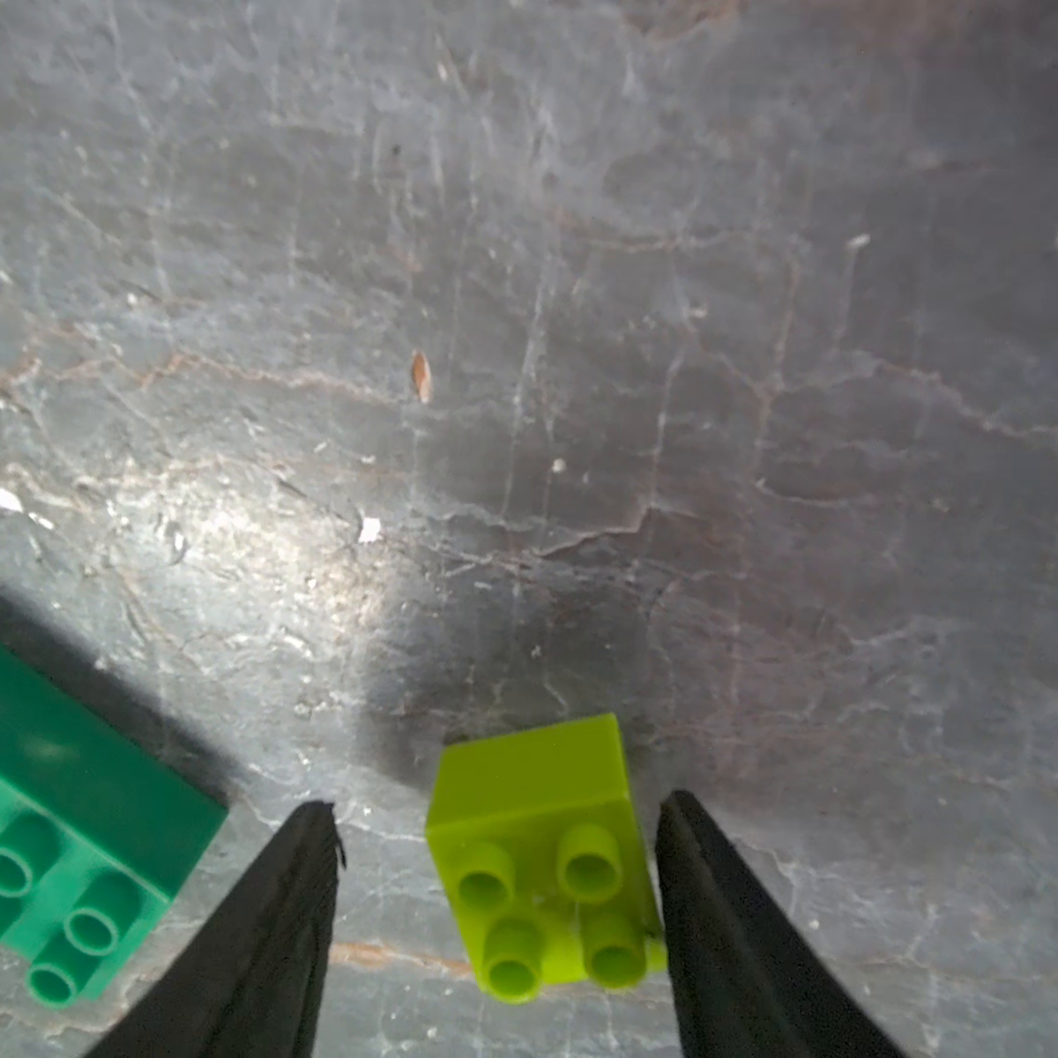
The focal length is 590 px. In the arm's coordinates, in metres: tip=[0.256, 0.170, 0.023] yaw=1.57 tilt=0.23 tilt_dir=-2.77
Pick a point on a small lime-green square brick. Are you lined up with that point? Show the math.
Small lime-green square brick: at (537, 825)
Spot straight below the gripper: (493, 851)
Offset right in the image ≈ 0.006 m
Offset up in the image ≈ 0.011 m
Image right, in the arm's axes = (cos(yaw), sin(yaw)) = (cos(1.57), sin(1.57)) = (0.001, 1.000)
Image up, in the arm's axes = (-sin(yaw), cos(yaw)) = (-1.000, 0.001)
Move = offset right * image right + offset up * image up = 0.006 * (0.001, 1.000) + 0.011 * (-1.000, 0.001) = (-0.011, 0.006) m
New position = tip + move = (0.256, 0.170) + (-0.011, 0.006) = (0.245, 0.176) m
Distance to move = sqrt((-0.011)^2 + 0.006^2) = 0.013 m
Lined up (within 0.02 m)? 0.013 < 0.02, so yes
